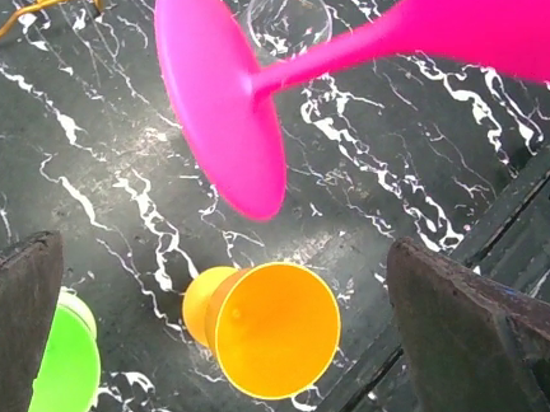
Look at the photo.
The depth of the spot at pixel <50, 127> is 48 cm.
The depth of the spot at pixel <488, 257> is 60 cm.
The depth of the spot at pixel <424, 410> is 13 cm.
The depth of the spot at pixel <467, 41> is 13 cm.
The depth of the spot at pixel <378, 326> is 55 cm.
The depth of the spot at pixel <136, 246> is 49 cm.
